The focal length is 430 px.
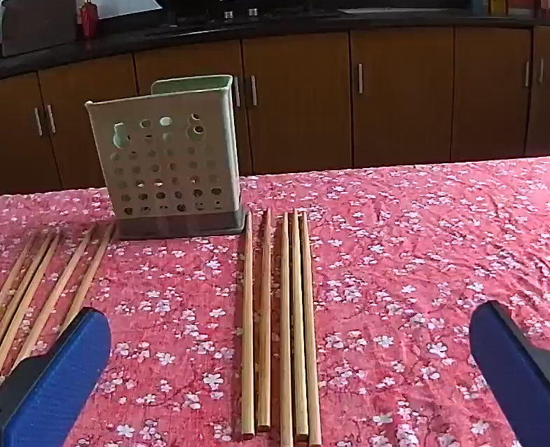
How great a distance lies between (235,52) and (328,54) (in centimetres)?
32.6

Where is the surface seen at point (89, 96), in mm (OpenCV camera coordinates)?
(-677, -447, 1416)

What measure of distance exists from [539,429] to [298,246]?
322 millimetres

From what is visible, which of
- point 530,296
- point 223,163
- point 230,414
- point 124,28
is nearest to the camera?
point 230,414

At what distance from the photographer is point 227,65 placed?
142.0 centimetres

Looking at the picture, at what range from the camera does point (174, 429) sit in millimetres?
229

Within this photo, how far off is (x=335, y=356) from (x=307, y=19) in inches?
54.42

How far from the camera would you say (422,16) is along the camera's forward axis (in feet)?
4.75

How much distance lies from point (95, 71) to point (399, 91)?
1.12m

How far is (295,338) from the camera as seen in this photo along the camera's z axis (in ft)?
0.94

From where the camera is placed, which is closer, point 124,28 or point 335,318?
point 335,318

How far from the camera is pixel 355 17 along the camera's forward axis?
1423mm

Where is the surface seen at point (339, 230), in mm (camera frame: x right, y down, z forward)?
(62, 7, 416)

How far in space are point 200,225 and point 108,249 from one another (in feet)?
0.32

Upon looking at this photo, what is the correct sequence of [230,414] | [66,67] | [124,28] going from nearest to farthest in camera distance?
[230,414] → [66,67] → [124,28]

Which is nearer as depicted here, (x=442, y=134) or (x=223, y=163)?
(x=223, y=163)

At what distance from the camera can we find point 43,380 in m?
0.08

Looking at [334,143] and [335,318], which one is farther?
[334,143]

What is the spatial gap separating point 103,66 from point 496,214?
1.38 m

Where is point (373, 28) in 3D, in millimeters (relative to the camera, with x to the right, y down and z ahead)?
(347, -689, 1397)

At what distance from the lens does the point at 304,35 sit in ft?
4.58

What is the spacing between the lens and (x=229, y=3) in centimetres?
162.6

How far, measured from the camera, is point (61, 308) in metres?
0.33
